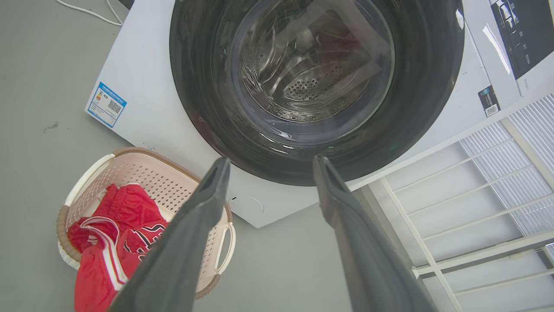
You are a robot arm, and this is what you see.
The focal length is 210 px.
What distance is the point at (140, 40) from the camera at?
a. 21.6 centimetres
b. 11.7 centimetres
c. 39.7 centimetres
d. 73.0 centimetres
c. 39.7 centimetres
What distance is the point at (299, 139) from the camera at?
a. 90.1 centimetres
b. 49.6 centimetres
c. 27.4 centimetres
b. 49.6 centimetres
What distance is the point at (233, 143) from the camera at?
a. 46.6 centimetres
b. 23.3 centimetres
a. 46.6 centimetres
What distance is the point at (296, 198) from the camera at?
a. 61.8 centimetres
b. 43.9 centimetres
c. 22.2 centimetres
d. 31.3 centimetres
a. 61.8 centimetres
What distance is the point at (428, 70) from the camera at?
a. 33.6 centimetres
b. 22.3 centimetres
a. 33.6 centimetres
